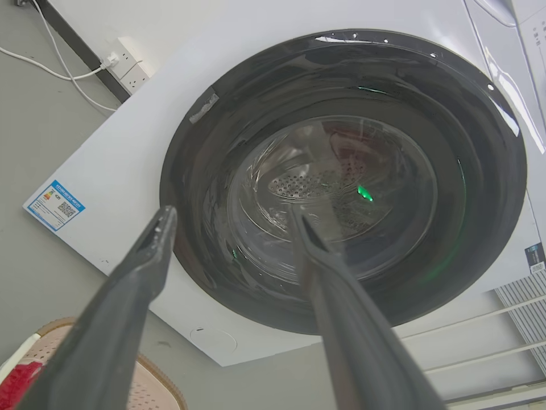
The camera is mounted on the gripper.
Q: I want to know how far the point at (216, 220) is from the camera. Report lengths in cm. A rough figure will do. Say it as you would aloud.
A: Forty-six centimetres.
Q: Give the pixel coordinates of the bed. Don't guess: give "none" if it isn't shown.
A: none
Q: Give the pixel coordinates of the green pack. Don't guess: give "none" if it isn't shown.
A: none
